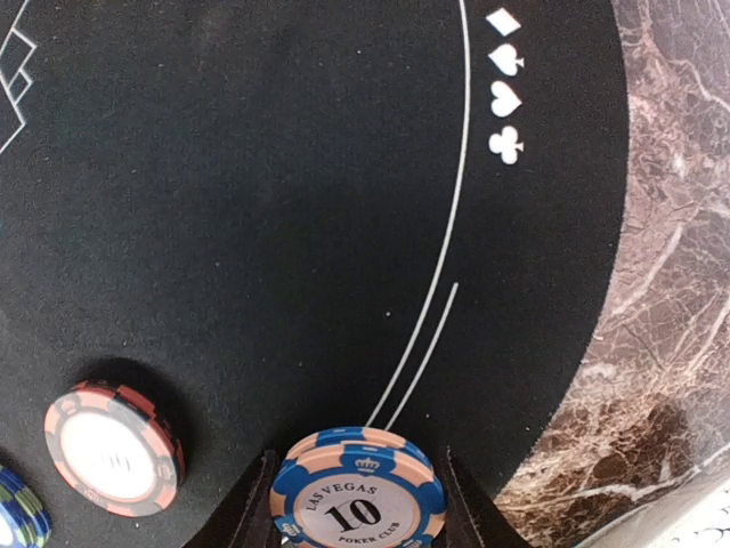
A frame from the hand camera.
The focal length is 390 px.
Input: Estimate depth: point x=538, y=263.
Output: Along the camera's viewing axis, point x=538, y=263 is 9.1 cm out.
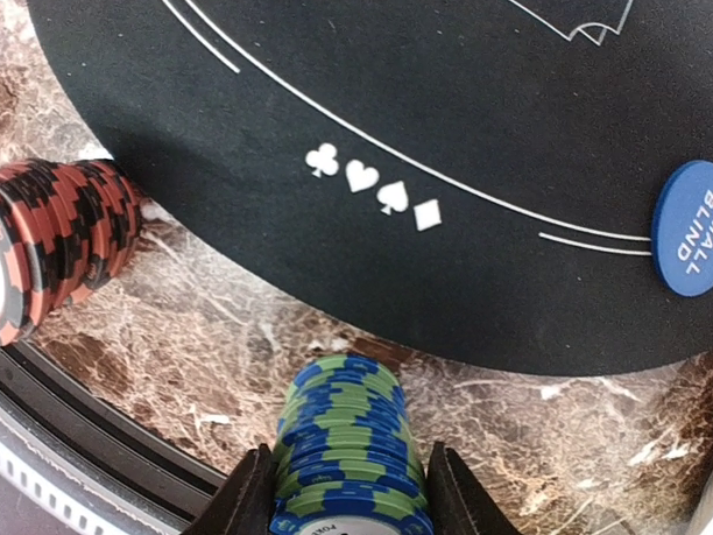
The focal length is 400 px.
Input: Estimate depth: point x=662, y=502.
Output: Along the camera's viewing axis, point x=662, y=502 is 15.2 cm out.
